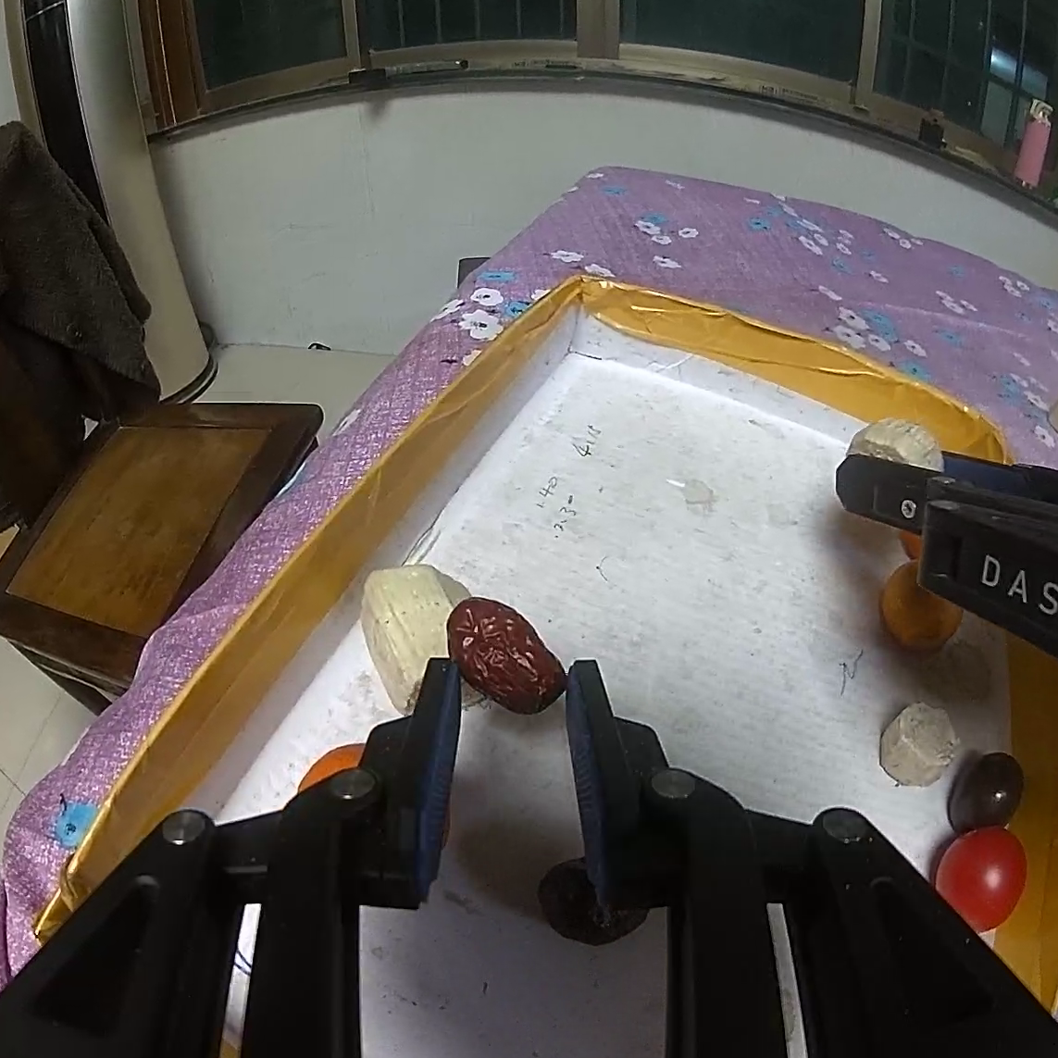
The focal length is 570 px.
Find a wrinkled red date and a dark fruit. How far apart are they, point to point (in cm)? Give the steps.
Wrinkled red date: at (500, 655), depth: about 11.6 cm
Dark fruit: at (566, 894), depth: about 10.2 cm
Difference across the image: about 5.2 cm
Depth difference = 11.6 - 10.2 = 1.4 cm
Total distance = sqrt(difference across the image^2 + depth difference^2) = sqrt(5.2^2 + 1.4^2) = 5.4 cm
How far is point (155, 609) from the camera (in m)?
0.500
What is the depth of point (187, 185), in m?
1.306
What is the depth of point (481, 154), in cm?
112.0
